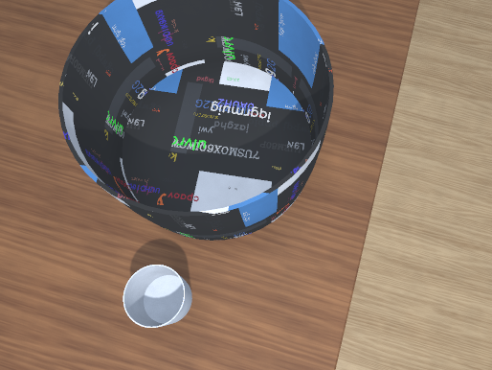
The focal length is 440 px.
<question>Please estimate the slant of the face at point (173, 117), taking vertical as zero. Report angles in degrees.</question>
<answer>90</answer>
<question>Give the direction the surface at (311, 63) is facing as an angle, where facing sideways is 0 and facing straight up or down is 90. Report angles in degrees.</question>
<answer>1</answer>
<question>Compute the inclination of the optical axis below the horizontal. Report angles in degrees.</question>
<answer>71</answer>
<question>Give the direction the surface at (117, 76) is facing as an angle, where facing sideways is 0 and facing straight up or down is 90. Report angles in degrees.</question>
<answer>3</answer>
